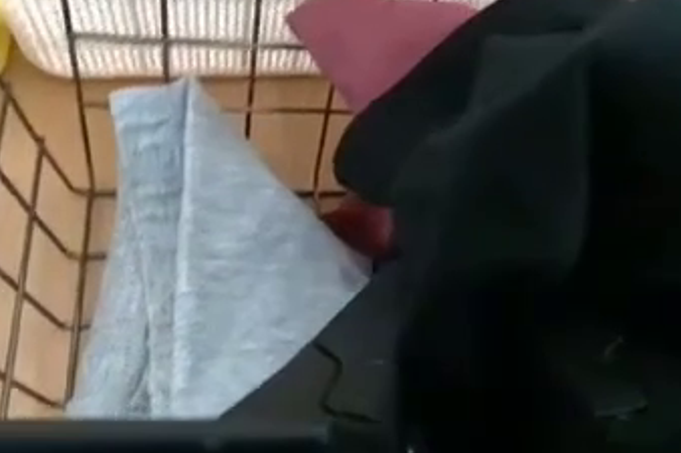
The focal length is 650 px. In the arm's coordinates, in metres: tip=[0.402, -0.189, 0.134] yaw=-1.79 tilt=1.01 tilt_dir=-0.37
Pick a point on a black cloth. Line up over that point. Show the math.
Black cloth: at (635, 192)
Where the gripper would land: (435, 285)
Error right in the image ~ 0.014 m
Error up in the image ~ -0.004 m
Image right, in the arm's axes = (cos(yaw), sin(yaw)) = (cos(-1.79), sin(-1.79)) = (-0.217, -0.976)
Image up, in the arm's axes = (-sin(yaw), cos(yaw)) = (0.976, -0.217)
Move = error right * image right + error up * image up = 0.014 * (-0.217, -0.976) + (-0.004) * (0.976, -0.217) = (-0.007, -0.013) m
New position = tip + move = (0.402, -0.189) + (-0.007, -0.013) = (0.395, -0.202) m
Distance to move = sqrt((-0.007)**2 + (-0.013)**2) = 0.015 m
Already lined up (within 0.02 m)? 0.015 < 0.02, so yes
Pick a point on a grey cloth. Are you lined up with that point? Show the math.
Grey cloth: at (202, 282)
Where the gripper would land: (435, 285)
Error right in the image ~ -0.040 m
Error up in the image ~ 0.030 m
Image right, in the arm's axes = (cos(yaw), sin(yaw)) = (cos(-1.79), sin(-1.79)) = (-0.217, -0.976)
Image up, in the arm's axes = (-sin(yaw), cos(yaw)) = (0.976, -0.217)
Move = error right * image right + error up * image up = -0.040 * (-0.217, -0.976) + 0.030 * (0.976, -0.217) = (0.038, 0.033) m
New position = tip + move = (0.402, -0.189) + (0.038, 0.033) = (0.440, -0.156) m
Distance to move = sqrt(0.038**2 + 0.033**2) = 0.050 m
Lined up (within 0.02 m)? 0.050 >= 0.02, so no
